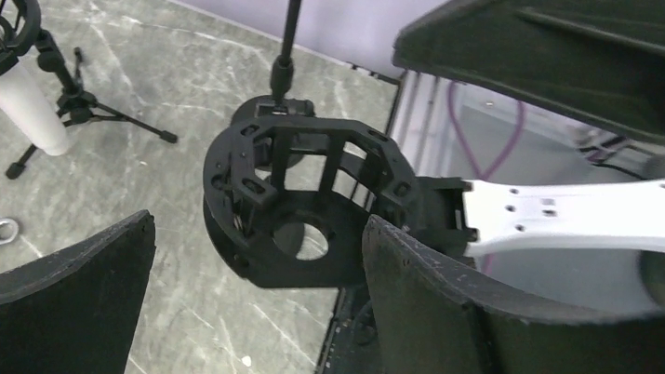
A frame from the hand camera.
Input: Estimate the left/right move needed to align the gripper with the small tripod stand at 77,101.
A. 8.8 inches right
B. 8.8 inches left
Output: B.
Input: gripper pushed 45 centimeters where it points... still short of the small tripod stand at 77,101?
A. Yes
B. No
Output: B.
